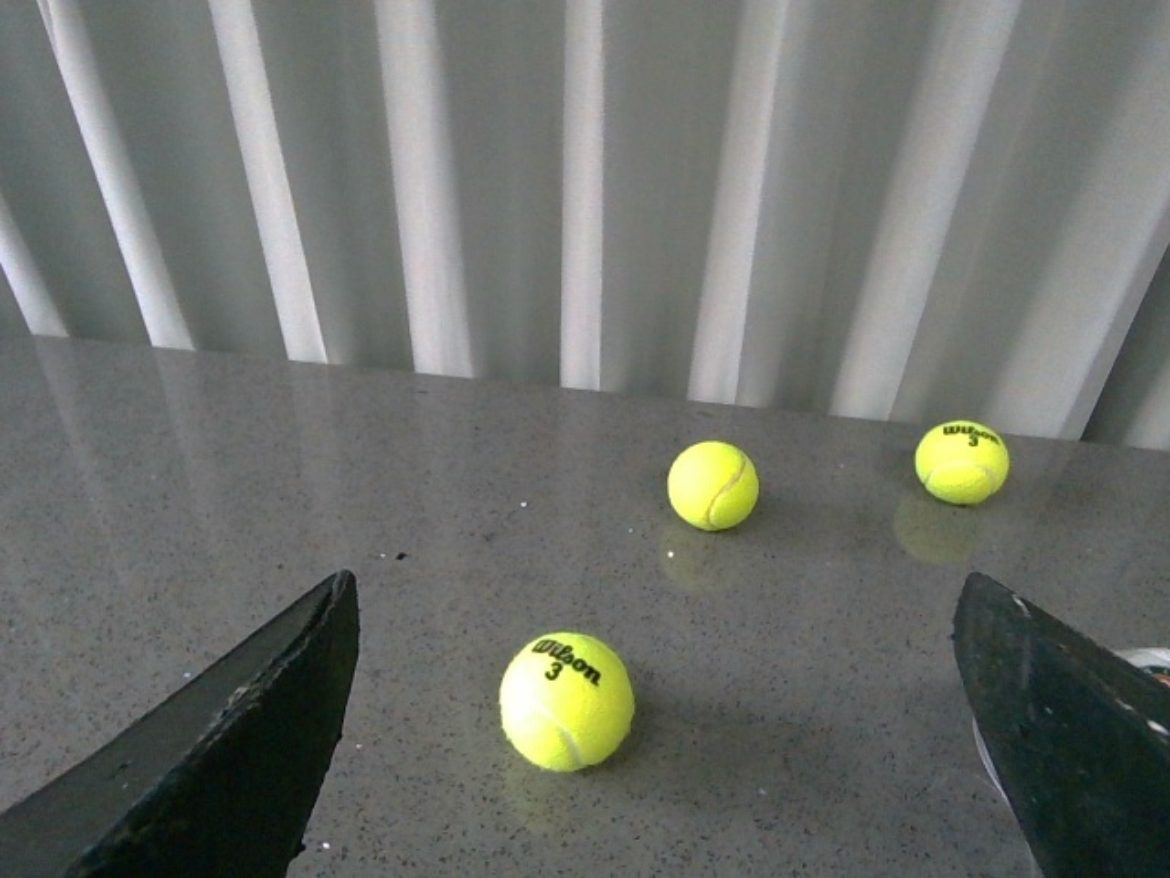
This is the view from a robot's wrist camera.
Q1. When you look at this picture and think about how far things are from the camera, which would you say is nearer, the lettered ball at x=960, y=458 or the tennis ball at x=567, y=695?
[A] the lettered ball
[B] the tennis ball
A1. [B]

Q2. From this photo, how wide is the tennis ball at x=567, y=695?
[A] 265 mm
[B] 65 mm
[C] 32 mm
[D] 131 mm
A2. [B]

